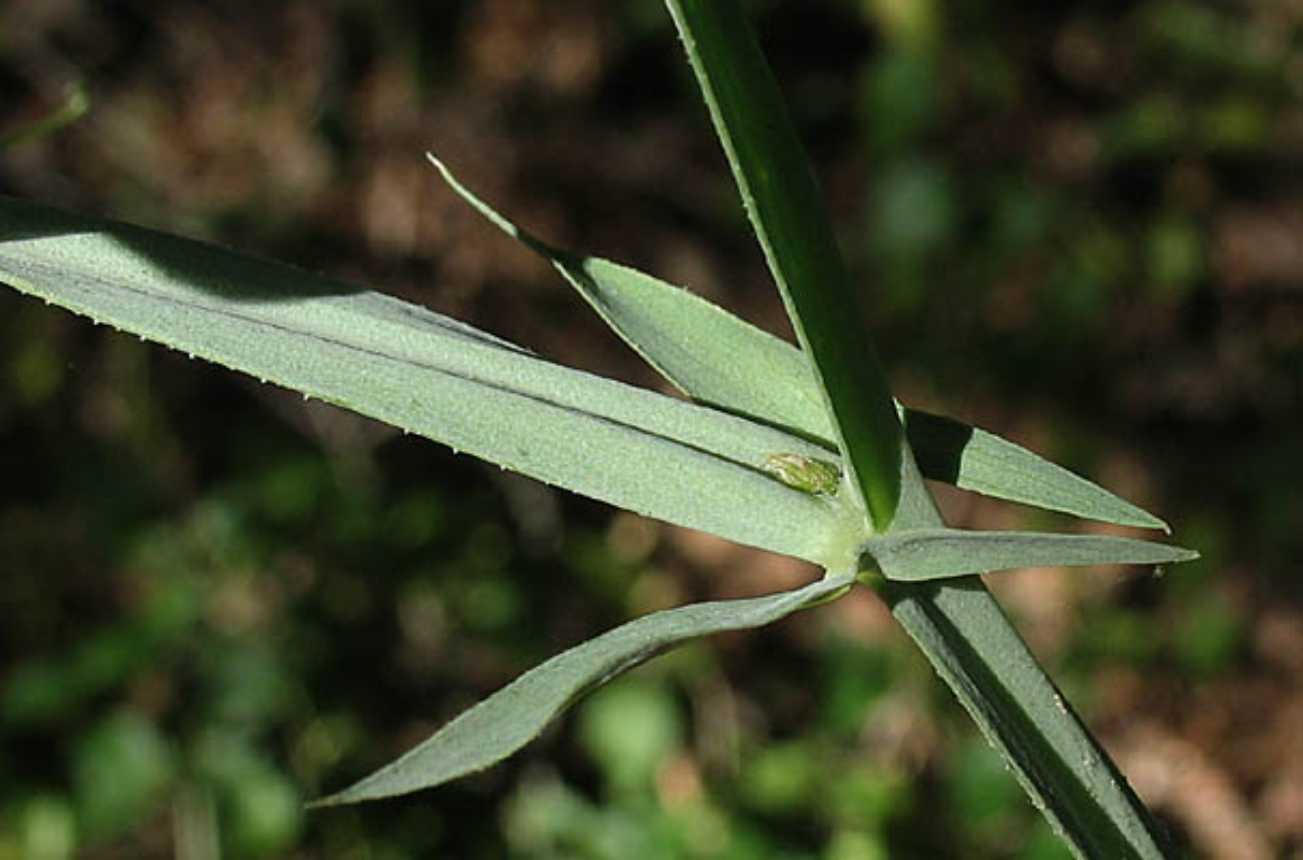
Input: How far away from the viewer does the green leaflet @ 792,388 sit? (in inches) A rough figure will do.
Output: 5 in.
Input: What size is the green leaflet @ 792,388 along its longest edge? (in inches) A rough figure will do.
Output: Best guess, 2 in.
